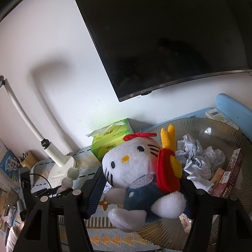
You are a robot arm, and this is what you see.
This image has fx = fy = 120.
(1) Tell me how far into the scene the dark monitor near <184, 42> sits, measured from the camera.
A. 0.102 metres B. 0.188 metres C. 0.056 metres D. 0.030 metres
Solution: B. 0.188 metres
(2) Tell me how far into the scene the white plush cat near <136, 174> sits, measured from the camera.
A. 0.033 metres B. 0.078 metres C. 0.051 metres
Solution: B. 0.078 metres
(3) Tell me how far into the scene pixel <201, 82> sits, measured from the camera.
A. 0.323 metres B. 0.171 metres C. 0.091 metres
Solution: A. 0.323 metres
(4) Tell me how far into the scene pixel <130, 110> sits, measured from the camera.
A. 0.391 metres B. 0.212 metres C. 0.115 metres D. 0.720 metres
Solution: A. 0.391 metres
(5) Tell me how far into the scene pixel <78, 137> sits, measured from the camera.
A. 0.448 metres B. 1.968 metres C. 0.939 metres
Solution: A. 0.448 metres
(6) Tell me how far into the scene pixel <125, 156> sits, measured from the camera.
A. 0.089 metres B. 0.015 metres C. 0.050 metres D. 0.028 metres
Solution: A. 0.089 metres
